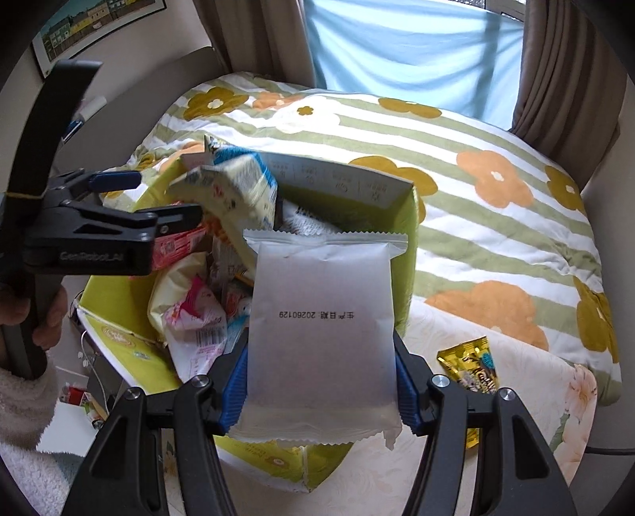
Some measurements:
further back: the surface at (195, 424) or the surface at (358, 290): surface at (358, 290)
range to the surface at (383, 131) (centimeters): 68.5
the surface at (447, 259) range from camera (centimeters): 47.0
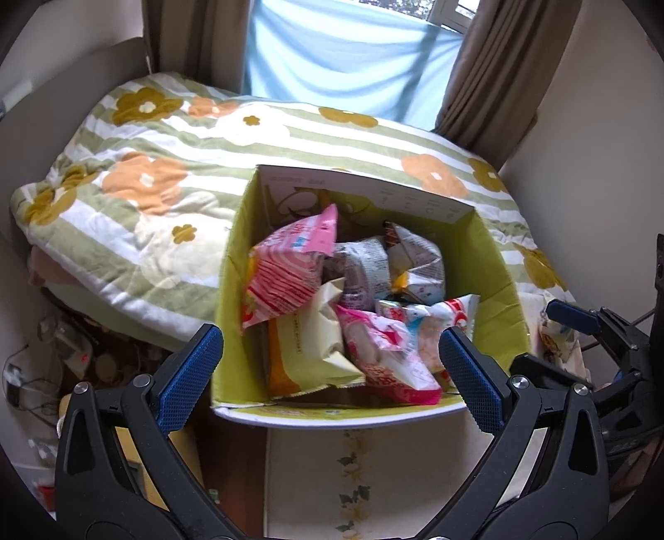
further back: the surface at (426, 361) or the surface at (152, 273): surface at (152, 273)
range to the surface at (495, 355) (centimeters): 25.0
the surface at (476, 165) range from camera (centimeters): 108.2
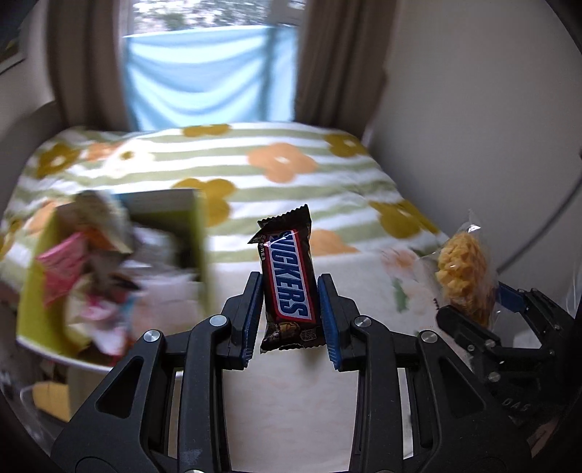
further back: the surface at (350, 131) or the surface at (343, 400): surface at (350, 131)
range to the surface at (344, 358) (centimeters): 6.6
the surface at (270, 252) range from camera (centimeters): 12.2
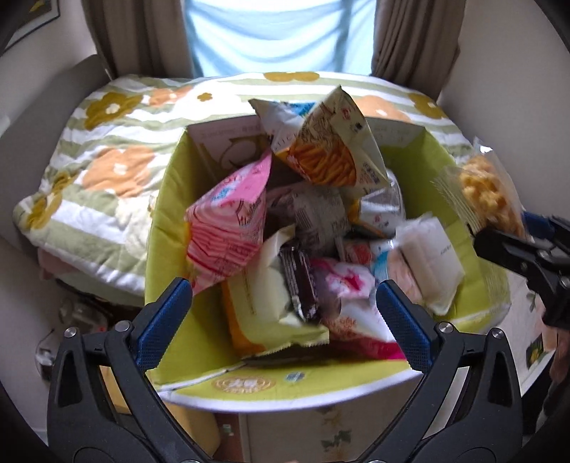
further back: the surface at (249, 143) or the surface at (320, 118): surface at (249, 143)
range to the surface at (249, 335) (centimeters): 16.9
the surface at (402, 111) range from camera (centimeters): 81.2
